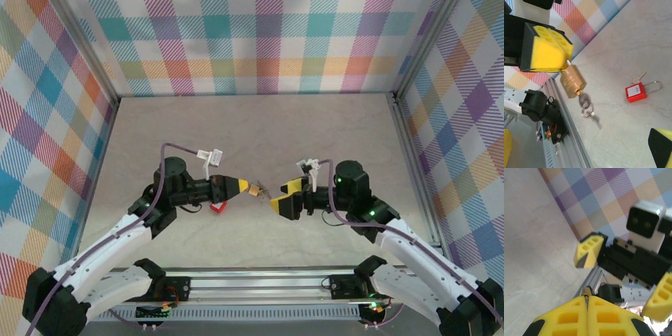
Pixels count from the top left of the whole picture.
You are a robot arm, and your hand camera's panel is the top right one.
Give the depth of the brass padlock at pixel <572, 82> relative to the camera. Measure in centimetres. 12.8
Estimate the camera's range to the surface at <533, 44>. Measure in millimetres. 136
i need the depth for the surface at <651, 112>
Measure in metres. 0.322
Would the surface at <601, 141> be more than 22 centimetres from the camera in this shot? yes
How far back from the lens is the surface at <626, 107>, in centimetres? 36.8
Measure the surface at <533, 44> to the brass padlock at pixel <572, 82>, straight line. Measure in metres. 0.057
